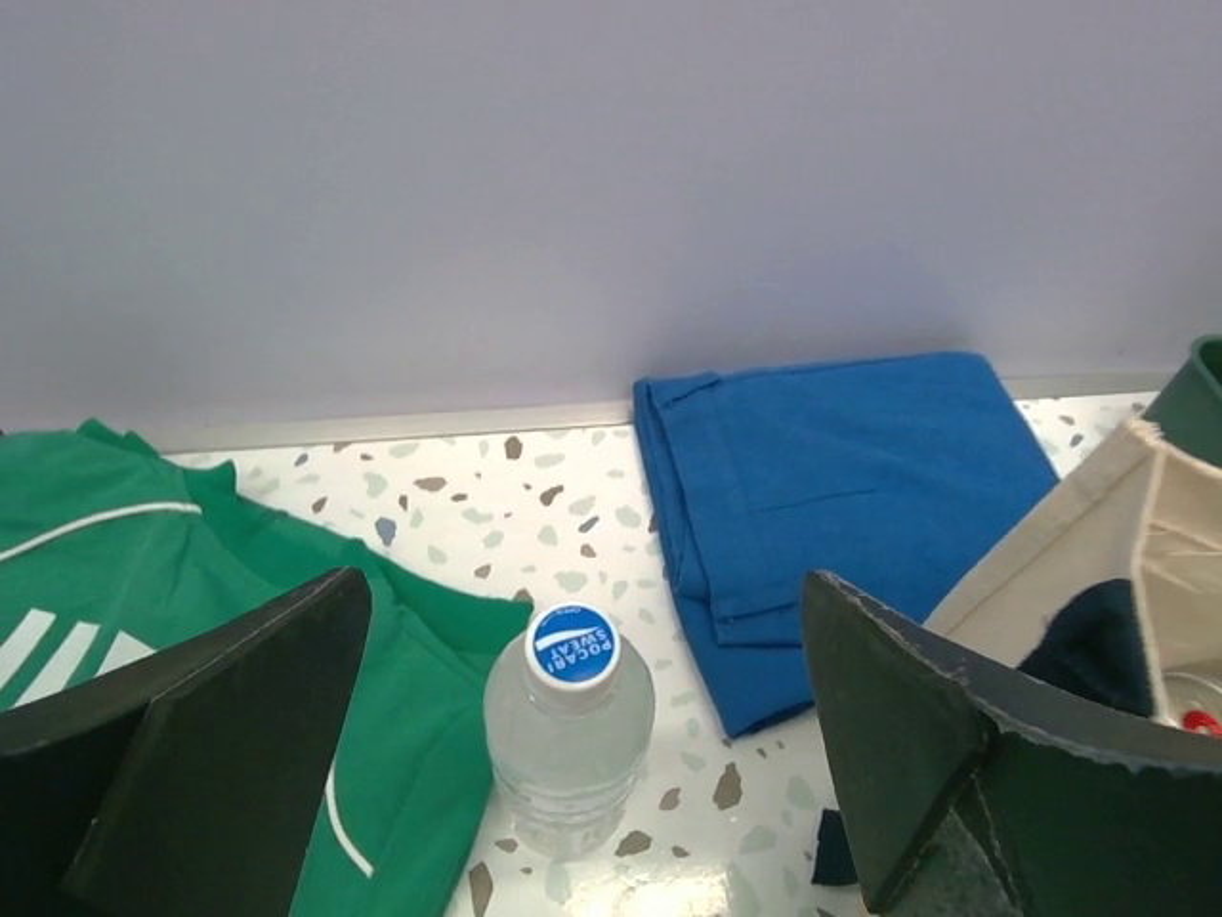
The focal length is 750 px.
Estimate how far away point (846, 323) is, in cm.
53.1
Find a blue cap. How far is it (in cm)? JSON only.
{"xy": [573, 646], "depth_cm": 22.3}
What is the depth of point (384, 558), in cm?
45.1
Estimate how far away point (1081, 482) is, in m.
0.243
